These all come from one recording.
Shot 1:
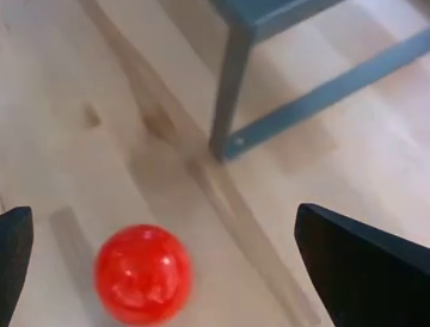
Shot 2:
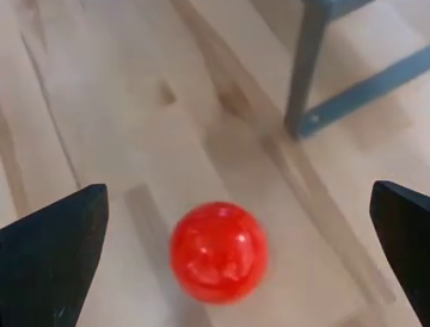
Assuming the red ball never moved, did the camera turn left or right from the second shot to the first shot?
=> right
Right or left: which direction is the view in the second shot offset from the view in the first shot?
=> left
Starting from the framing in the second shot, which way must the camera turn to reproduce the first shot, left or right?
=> right
